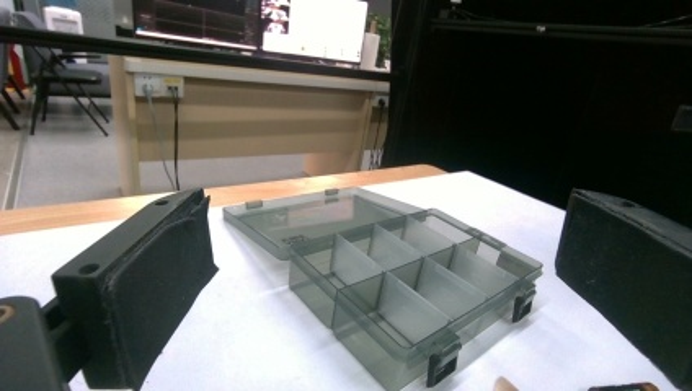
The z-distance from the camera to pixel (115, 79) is 1.39 m.
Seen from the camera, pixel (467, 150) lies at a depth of 1.47 m.
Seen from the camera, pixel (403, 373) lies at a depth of 0.21 m.
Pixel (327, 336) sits 0.26 m from the camera.
